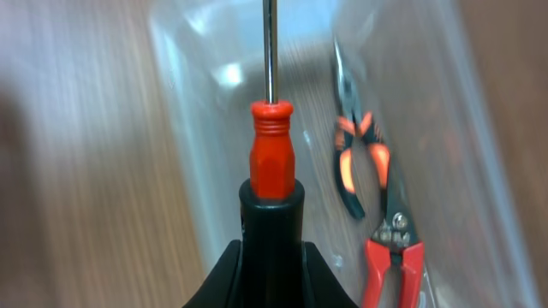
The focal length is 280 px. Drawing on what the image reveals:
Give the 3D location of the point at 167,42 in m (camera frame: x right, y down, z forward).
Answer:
(-0.103, -0.110, 0.274)

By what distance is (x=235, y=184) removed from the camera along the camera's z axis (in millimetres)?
267

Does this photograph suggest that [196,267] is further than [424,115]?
No

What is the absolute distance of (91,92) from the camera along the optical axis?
267 mm

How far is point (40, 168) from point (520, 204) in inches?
18.54

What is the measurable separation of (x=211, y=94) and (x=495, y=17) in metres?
0.31

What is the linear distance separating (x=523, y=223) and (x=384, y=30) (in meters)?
0.24

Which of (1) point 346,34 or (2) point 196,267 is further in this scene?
(1) point 346,34

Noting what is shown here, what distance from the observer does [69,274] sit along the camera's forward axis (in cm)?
25.4

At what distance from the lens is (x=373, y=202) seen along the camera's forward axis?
0.27 m

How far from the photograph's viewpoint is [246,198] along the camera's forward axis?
0.08m

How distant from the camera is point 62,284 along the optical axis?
0.25m

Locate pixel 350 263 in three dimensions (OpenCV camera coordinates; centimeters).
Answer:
(7.6, 10.6, 26.6)

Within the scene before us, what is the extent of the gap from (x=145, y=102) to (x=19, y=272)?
19.2 centimetres

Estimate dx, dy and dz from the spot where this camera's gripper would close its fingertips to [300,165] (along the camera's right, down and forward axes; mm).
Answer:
(29, -23, 176)

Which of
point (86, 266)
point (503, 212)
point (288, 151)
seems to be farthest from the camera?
point (503, 212)

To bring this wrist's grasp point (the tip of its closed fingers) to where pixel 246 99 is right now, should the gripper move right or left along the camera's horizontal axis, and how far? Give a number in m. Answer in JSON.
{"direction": "left", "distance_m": 0.025}

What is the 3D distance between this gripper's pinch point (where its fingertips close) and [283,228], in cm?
2.5

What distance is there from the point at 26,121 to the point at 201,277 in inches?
8.78

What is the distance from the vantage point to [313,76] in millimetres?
278

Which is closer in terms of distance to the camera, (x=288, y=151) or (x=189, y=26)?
(x=288, y=151)

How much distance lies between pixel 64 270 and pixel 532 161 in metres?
0.47

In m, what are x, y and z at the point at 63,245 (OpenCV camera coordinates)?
(-0.193, 0.086, 0.255)

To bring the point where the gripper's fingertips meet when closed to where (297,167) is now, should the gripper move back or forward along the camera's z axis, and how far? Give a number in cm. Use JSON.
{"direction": "forward", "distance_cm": 17.6}

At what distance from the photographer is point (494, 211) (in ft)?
0.91

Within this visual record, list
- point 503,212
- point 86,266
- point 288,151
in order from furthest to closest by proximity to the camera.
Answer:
point 503,212 → point 86,266 → point 288,151

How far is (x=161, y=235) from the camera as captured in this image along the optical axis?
260mm
